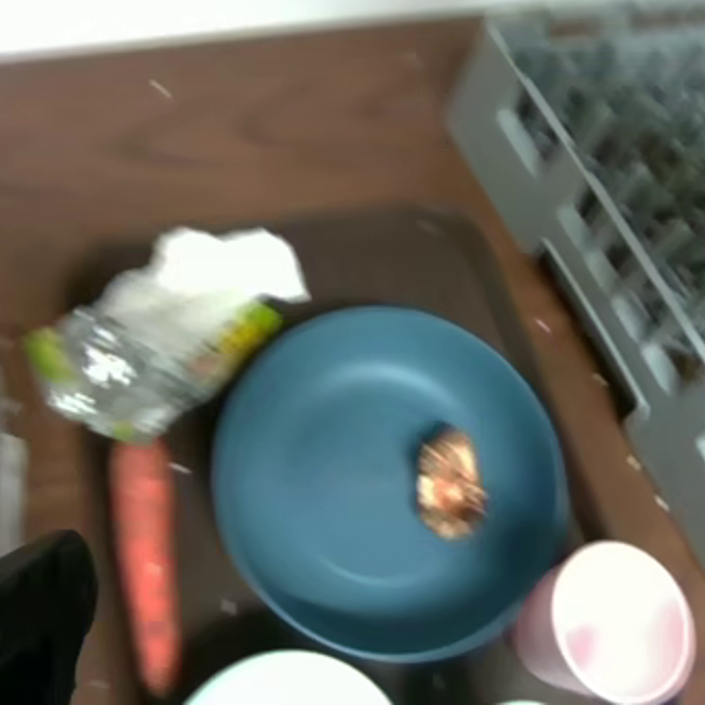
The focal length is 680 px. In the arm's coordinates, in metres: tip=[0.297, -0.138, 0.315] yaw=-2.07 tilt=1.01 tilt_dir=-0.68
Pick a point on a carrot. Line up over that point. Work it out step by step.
Carrot: at (141, 559)
Where the gripper would land: (259, 677)
Gap right in the image ≈ -0.065 m
Gap up in the image ≈ 0.055 m
Image right, in the arm's axes = (cos(yaw), sin(yaw)) = (cos(-2.07), sin(-2.07)) = (-0.479, -0.878)
Image up, in the arm's axes = (-sin(yaw), cos(yaw)) = (0.878, -0.479)
Move = gap right × image right + gap up × image up = -0.065 × (-0.479, -0.878) + 0.055 × (0.878, -0.479) = (0.079, 0.031) m
Goal = tip + move = (0.297, -0.138) + (0.079, 0.031) = (0.376, -0.107) m
Distance to move = √(0.079² + 0.031²) = 0.085 m
Lined up already (within 0.02 m)? 0.085 ≥ 0.02, so no
